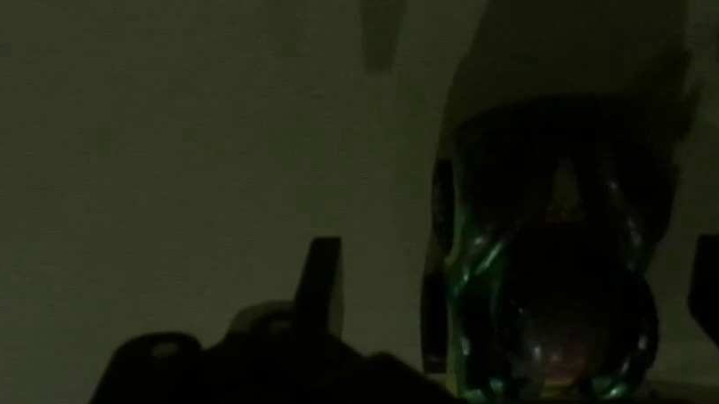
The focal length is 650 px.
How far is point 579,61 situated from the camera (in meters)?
0.168

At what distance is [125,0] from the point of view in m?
0.165

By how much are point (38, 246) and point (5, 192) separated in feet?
0.060

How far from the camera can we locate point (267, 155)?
182 millimetres

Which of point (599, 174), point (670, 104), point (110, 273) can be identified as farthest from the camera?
point (110, 273)

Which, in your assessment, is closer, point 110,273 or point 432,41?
point 432,41

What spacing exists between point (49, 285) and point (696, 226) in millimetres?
193

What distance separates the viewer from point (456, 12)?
0.163 meters

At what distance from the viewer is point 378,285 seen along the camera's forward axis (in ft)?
0.651

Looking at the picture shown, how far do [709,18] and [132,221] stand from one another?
166 mm

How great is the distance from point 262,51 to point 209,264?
0.067 m

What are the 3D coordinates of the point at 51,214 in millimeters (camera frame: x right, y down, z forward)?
(-87, 3, 192)

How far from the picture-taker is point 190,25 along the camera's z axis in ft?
0.548

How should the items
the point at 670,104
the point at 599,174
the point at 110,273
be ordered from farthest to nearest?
the point at 110,273, the point at 670,104, the point at 599,174

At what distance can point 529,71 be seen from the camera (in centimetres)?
16.9

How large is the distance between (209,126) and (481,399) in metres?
0.101

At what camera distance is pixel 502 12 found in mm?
163

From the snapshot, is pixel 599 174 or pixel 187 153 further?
pixel 187 153

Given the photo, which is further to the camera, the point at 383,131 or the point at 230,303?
the point at 230,303

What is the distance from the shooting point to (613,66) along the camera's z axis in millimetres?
168

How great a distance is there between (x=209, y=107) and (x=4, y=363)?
0.367ft

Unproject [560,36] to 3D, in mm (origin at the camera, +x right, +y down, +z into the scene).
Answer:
(52, -43, 165)

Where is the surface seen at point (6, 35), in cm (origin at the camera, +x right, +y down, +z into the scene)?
(-8.9, -4.2, 17.0)
